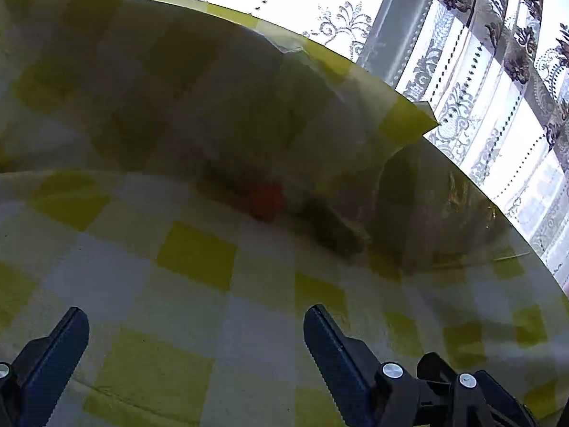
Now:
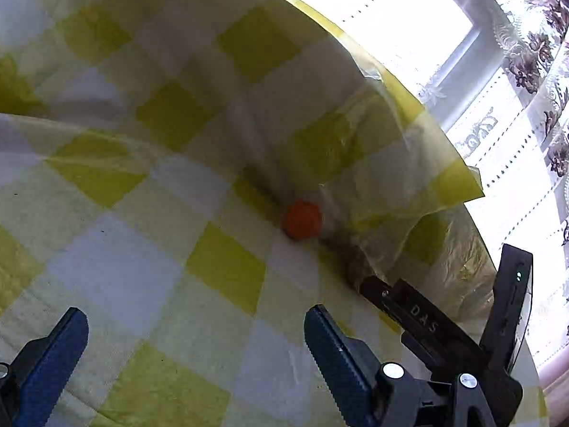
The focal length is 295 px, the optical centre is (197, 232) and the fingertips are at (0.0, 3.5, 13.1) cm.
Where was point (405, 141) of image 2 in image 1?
[341, 98]
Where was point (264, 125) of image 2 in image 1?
[207, 126]
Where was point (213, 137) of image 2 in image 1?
[166, 149]
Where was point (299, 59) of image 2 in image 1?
[222, 58]
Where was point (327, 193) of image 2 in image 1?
[283, 169]
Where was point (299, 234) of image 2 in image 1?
[266, 213]
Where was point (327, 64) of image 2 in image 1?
[247, 53]
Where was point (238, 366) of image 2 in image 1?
[217, 336]
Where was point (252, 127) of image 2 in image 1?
[197, 131]
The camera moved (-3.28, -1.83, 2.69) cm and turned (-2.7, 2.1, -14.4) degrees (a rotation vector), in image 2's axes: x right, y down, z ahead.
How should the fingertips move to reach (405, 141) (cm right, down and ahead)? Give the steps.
Match in image 1: (341, 98)
Lens distortion: too large to triangulate
Depth by eye ≈ 21.3 cm
Right of the camera ≈ 19.2 cm
Down from the camera ≈ -8.4 cm
Offset = (right, down, depth) - fingertips = (19.2, -8.4, 21.3) - (0.0, 3.5, 13.1) = (19.2, -11.9, 8.2) cm
Between the fingers? no
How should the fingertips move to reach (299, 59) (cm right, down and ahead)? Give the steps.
Match in image 1: (222, 58)
Lens distortion: too large to triangulate
Depth by eye ≈ 21.3 cm
Right of the camera ≈ 8.8 cm
Down from the camera ≈ -14.9 cm
Offset = (right, down, depth) - fingertips = (8.8, -14.9, 21.3) - (0.0, 3.5, 13.1) = (8.8, -18.4, 8.2) cm
Between the fingers? no
